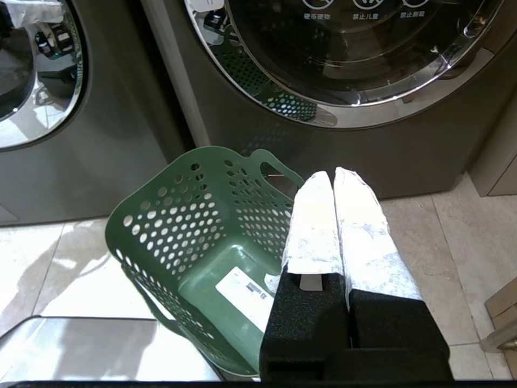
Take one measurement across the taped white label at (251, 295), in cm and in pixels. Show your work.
True size ~ 6.8 cm
Edges: (238, 310), (259, 286)
Size in the image = sqrt((259 - 238)**2 + (310 - 286)**2) = 32 px
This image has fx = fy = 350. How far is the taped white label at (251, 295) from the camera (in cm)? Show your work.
Depth = focal length * true size / size in the image = 350 * 6.8 / 32 = 74.4 cm
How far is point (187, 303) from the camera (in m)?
0.770
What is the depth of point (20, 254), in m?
0.844
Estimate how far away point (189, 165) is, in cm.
64.6
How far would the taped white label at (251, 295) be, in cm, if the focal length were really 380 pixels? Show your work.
Depth = focal length * true size / size in the image = 380 * 6.8 / 32 = 80.8 cm
